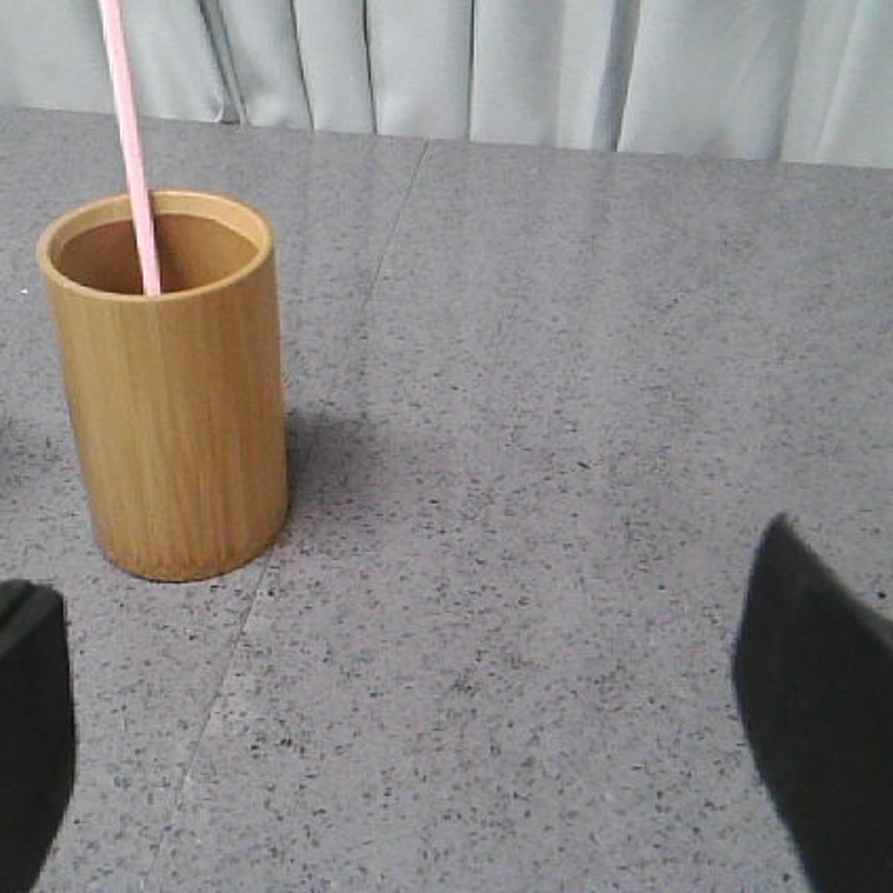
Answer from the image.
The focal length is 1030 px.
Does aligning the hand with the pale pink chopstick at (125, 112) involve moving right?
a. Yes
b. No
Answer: b. No
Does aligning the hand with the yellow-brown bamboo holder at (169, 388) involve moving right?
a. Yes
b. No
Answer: b. No
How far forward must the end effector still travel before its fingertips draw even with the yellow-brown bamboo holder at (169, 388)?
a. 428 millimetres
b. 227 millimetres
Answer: b. 227 millimetres
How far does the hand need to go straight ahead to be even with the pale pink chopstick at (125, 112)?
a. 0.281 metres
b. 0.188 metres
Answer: a. 0.281 metres
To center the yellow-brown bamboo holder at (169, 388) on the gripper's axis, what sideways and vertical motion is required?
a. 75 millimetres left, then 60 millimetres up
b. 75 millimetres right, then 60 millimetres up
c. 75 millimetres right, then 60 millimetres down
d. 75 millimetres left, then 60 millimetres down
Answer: d. 75 millimetres left, then 60 millimetres down
